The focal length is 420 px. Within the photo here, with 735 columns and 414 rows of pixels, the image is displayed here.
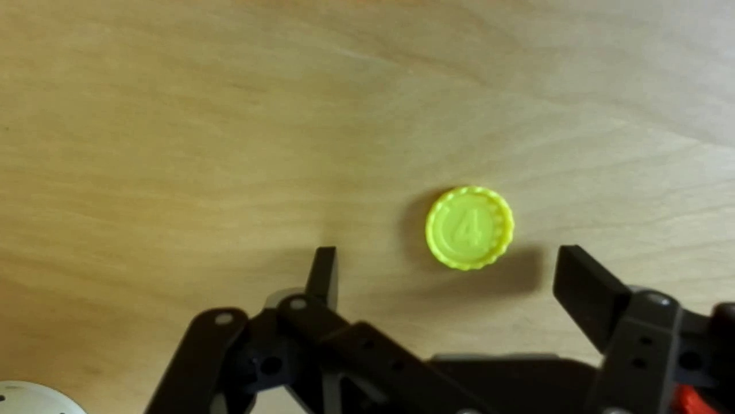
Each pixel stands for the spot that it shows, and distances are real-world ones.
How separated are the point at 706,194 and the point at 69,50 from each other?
225 mm

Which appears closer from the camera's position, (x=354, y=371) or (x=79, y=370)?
(x=354, y=371)

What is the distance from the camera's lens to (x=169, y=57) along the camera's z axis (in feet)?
0.452

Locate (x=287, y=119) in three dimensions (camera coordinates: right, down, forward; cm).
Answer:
(-2.8, -3.1, 14.4)

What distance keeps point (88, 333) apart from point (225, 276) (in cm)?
6.2

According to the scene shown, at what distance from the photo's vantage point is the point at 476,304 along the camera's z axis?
0.165 meters

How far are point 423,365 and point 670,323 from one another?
0.217ft

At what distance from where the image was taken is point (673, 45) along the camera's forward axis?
13.7 centimetres

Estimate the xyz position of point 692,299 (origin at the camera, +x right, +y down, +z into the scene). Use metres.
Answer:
(0.126, 0.035, 0.165)

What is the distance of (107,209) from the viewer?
0.153 meters

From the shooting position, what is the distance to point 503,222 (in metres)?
0.147

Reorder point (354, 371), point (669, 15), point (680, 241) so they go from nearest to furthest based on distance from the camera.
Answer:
point (354, 371) < point (669, 15) < point (680, 241)

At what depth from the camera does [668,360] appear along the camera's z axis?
0.086 meters

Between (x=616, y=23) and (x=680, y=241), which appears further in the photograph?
(x=680, y=241)

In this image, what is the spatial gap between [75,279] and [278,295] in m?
0.078

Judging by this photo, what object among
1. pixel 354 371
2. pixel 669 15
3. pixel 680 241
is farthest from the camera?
pixel 680 241

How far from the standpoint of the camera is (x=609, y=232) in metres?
0.156

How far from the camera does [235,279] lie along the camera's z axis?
0.161 meters

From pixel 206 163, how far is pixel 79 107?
4.5 centimetres

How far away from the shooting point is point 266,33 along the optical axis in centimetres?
13.6

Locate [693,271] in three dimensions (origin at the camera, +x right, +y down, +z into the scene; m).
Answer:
(0.124, 0.023, 0.161)

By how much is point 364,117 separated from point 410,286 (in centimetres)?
6.7

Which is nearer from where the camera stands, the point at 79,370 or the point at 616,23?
the point at 616,23
